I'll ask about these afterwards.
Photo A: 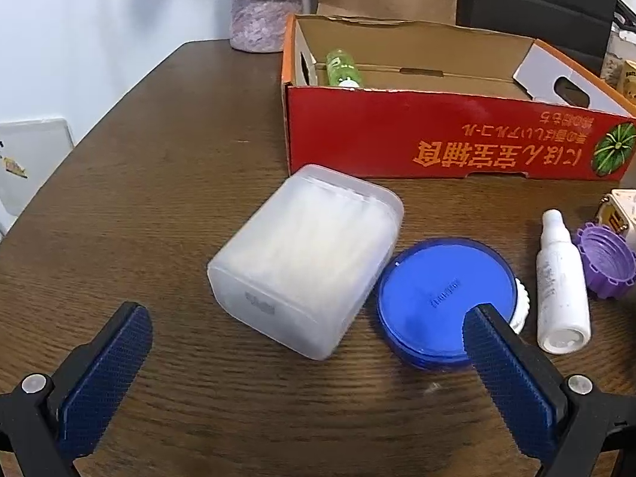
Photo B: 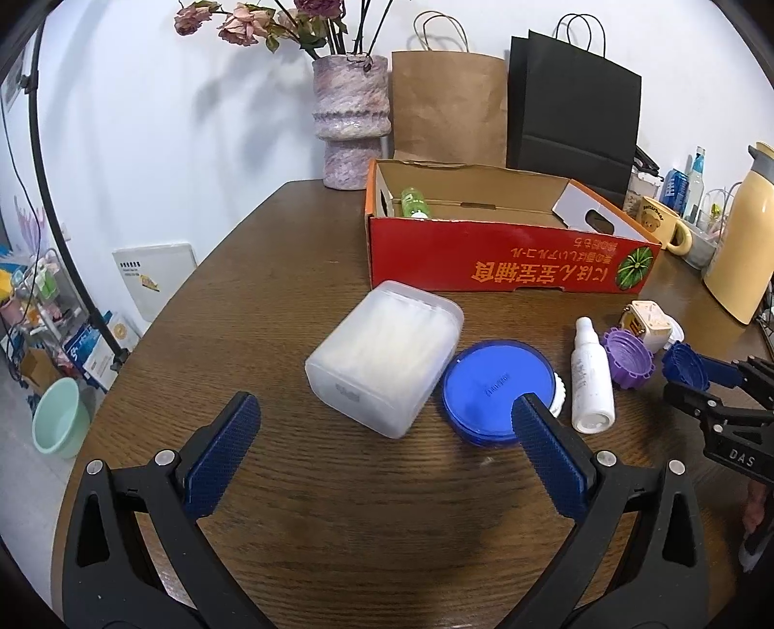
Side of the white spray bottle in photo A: right.
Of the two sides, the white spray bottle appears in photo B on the right.
